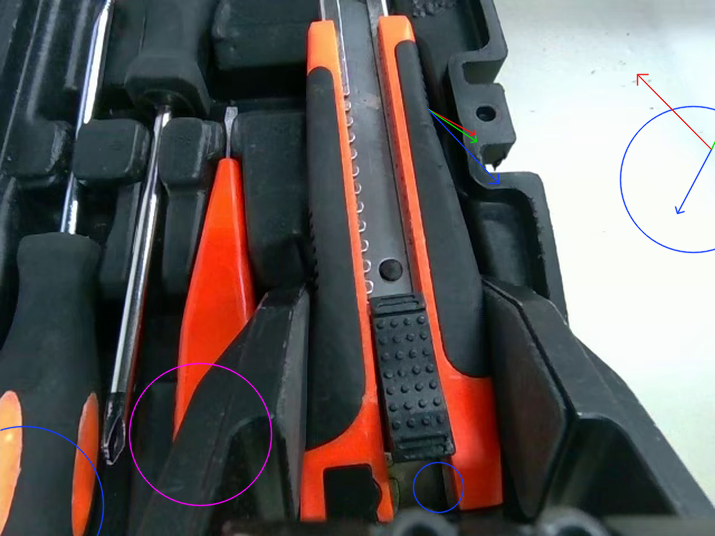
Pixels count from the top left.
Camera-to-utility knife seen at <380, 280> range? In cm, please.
9.6 centimeters.
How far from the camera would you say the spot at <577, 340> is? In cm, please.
7.5 centimeters.
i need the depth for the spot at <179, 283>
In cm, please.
9.9 centimeters.
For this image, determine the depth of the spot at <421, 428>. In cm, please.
8.2 centimeters.
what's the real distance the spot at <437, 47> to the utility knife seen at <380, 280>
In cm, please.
6.8 centimeters.
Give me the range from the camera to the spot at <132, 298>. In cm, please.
9.6 centimeters.
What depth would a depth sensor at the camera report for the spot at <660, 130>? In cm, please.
12.8 centimeters.
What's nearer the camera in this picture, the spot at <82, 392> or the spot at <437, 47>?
The spot at <82, 392>.
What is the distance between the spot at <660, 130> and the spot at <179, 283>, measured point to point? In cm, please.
14.0 centimeters.
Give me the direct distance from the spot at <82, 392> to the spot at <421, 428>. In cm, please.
6.8 centimeters.
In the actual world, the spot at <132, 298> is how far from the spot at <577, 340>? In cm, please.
9.0 centimeters.
